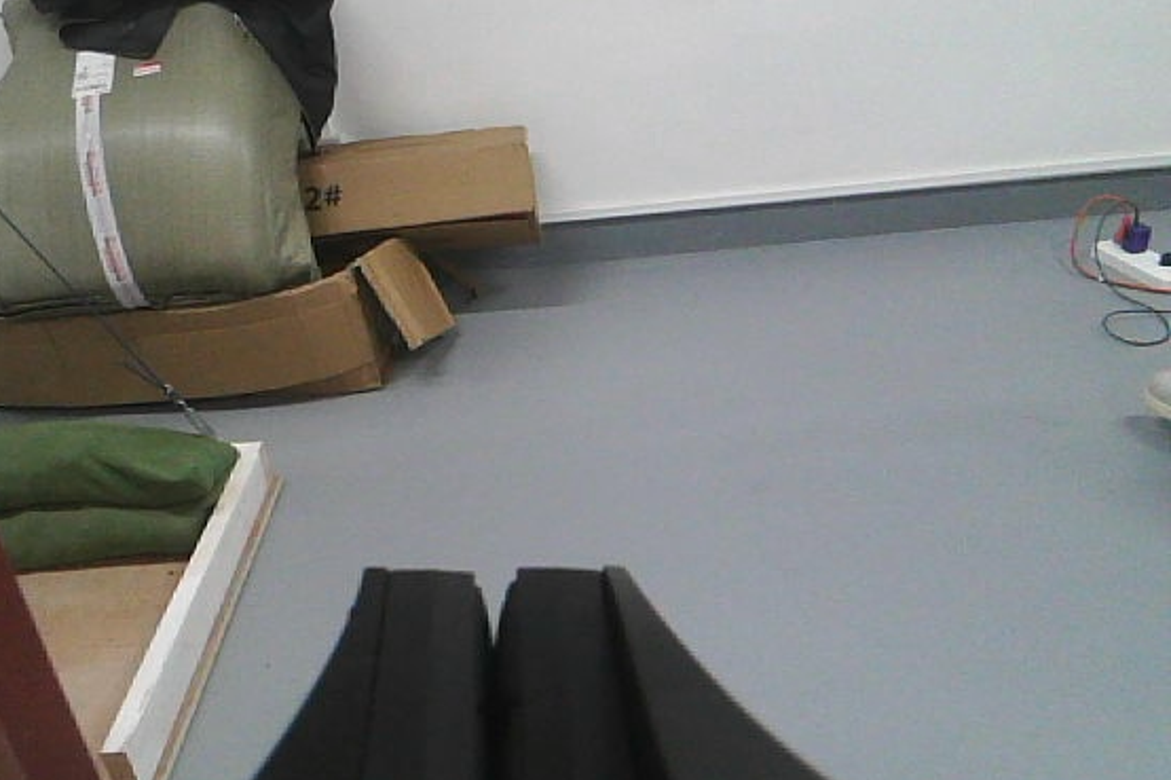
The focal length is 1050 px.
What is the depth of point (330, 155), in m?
2.243
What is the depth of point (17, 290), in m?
1.897
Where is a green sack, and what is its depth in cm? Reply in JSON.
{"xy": [79, 463], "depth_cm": 158.6}
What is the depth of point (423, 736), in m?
0.101
